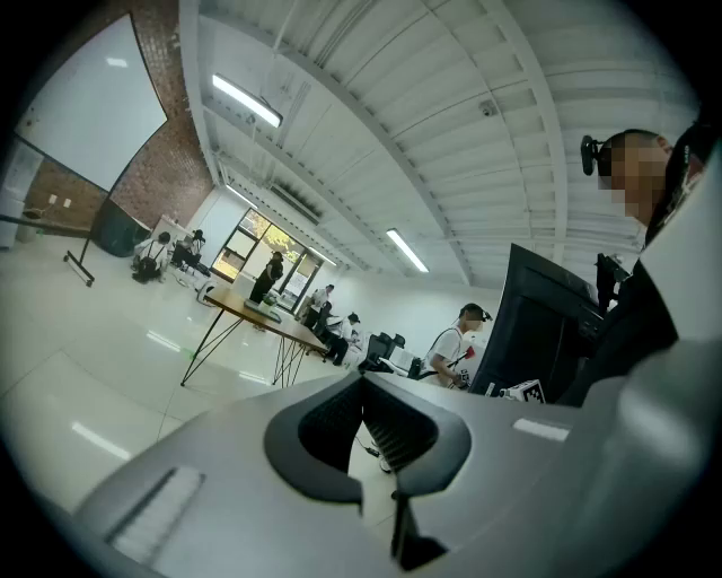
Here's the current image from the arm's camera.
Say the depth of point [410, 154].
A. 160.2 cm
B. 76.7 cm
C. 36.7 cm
A
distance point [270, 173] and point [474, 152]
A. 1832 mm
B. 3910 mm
B
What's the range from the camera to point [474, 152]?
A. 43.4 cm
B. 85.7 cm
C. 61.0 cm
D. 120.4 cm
D
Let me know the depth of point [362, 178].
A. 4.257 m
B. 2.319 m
B
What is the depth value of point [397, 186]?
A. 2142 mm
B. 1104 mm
A
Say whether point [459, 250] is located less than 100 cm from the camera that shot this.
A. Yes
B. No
B
